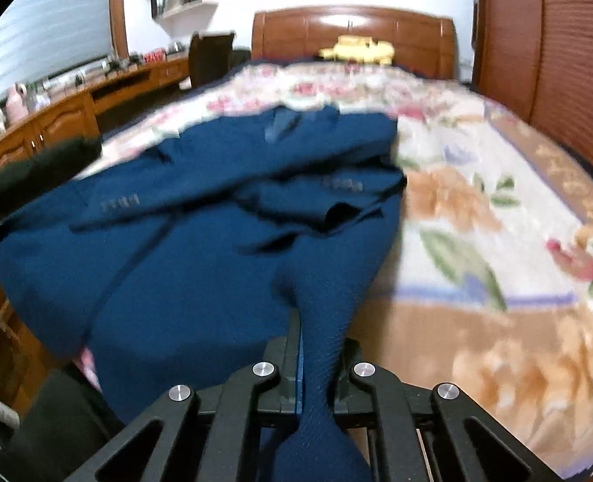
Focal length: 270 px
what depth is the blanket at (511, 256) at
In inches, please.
Approximately 7.9 in
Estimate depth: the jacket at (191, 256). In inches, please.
Approximately 8.7 in
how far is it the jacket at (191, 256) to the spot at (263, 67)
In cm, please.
Approximately 163.8 cm
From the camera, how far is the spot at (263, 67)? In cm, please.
Approximately 143.7 cm
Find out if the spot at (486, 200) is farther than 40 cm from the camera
No
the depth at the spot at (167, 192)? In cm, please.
Approximately 28.3 cm
